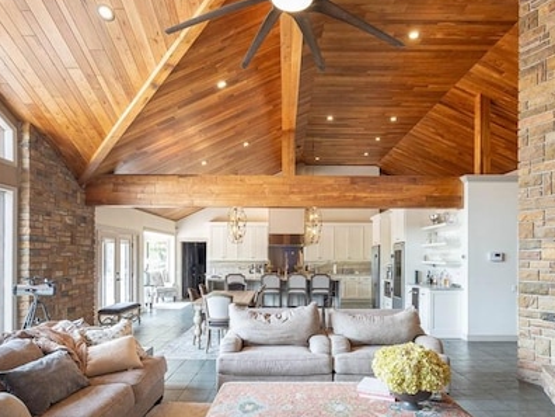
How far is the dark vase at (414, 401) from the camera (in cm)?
243.2
